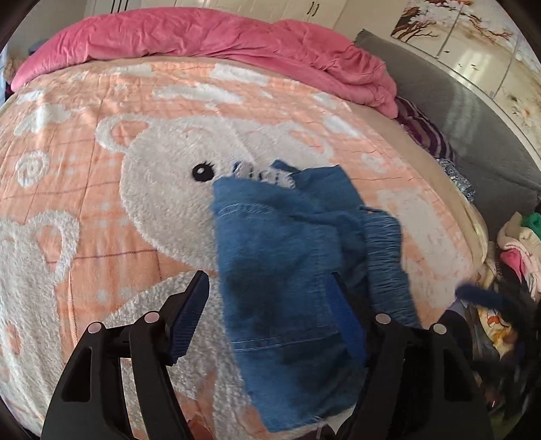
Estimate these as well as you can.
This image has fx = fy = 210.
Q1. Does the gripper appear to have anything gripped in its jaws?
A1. No, its black jaws are spread apart and do not appear to be gripping anything.

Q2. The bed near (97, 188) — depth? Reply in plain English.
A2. Roughly 15.4 centimeters from the viewpoint.

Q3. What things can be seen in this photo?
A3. A crumpled dark blue garment on a bed with an orange and white patterned sheet, a bunched pink cover, some other fabrics at the right, and black gripper parts.

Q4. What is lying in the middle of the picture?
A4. A crumpled dark blue garment

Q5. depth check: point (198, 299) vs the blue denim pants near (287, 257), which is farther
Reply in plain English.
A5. The blue denim pants near (287, 257), I'd say.

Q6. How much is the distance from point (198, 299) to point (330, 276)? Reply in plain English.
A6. They're about 7.0 centimeters apart.

